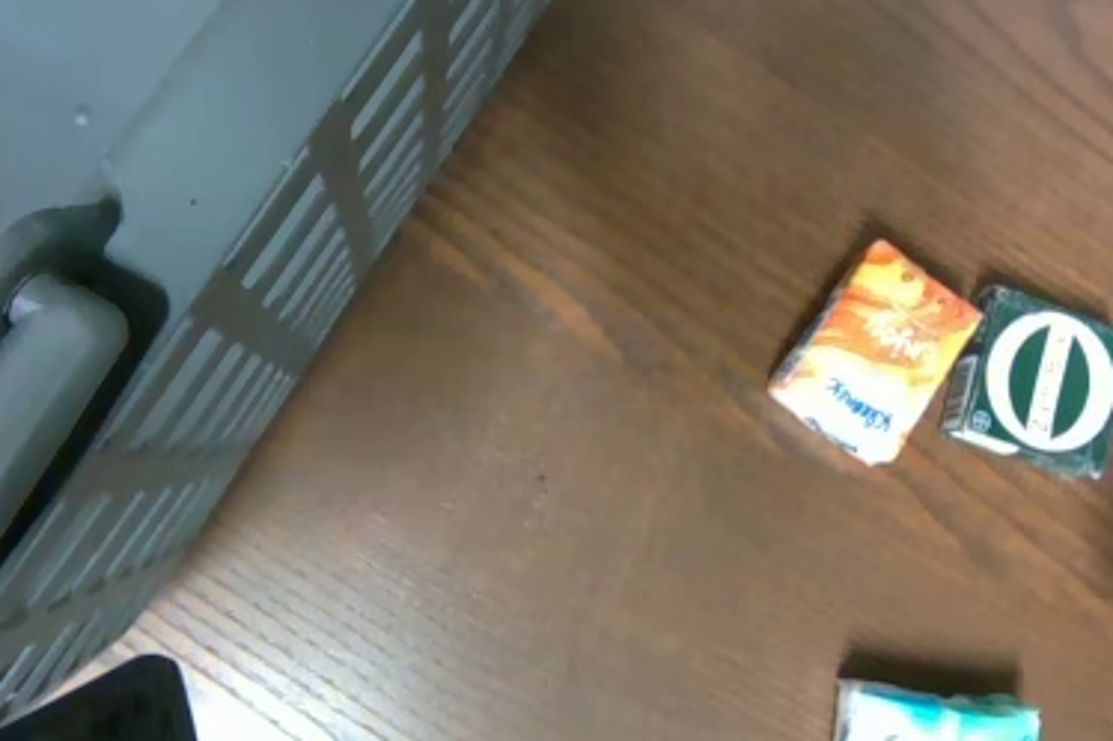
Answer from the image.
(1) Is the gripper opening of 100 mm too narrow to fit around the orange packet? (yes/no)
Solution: No.
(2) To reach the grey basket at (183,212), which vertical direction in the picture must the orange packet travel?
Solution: Up.
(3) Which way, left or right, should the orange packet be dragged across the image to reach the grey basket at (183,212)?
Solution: Left.
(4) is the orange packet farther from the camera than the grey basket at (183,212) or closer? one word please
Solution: Farther.
